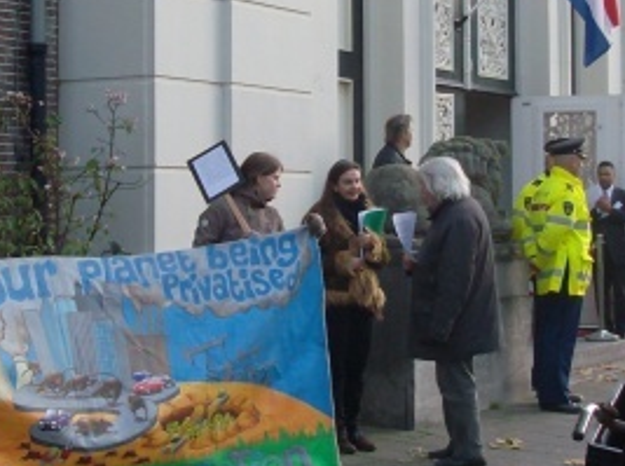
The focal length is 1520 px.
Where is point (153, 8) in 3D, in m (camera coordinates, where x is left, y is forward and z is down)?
(1.09, 10.31, -1.54)

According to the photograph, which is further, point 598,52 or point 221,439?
point 598,52

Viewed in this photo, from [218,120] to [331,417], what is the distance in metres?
3.22

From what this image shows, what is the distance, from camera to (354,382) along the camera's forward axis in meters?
9.19

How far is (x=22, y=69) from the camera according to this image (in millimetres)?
10335

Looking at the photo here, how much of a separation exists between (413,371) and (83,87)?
2.99 metres

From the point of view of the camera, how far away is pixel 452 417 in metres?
8.91

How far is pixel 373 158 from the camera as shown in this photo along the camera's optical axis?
1401cm

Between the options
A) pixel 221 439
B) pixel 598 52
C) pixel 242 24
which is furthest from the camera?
pixel 598 52

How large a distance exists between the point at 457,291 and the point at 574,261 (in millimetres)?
2129

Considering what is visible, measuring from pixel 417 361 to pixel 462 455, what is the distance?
129 cm

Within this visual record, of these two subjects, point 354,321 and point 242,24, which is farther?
point 242,24

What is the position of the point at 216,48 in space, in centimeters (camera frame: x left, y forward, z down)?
(69, 1098, -134)

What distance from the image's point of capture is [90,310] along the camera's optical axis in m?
7.59

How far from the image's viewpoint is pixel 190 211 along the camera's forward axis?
10692 mm

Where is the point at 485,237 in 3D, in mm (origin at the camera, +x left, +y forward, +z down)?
(-980, 8778, 23)

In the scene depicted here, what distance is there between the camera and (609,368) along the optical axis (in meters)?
14.1

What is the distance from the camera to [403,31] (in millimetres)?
13979

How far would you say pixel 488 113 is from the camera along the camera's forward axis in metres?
17.3

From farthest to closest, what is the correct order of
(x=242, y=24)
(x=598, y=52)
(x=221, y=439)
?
1. (x=598, y=52)
2. (x=242, y=24)
3. (x=221, y=439)

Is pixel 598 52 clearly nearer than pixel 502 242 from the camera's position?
No

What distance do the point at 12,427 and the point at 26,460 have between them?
19cm

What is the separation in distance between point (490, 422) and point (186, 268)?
3357 millimetres
